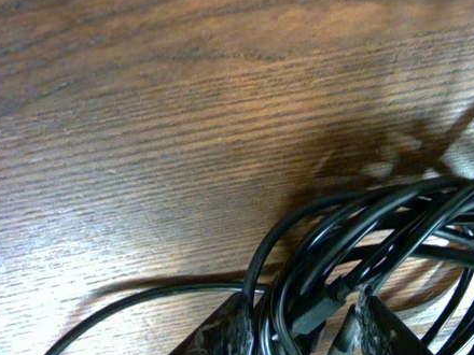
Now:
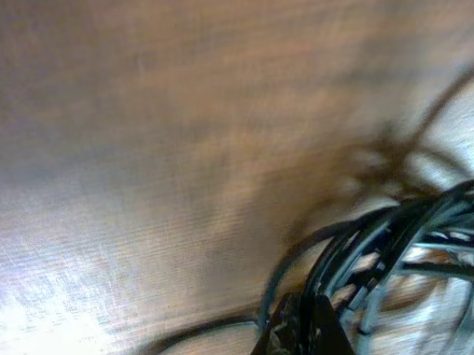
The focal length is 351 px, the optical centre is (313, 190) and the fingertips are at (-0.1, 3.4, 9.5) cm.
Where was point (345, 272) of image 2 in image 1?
[344, 249]
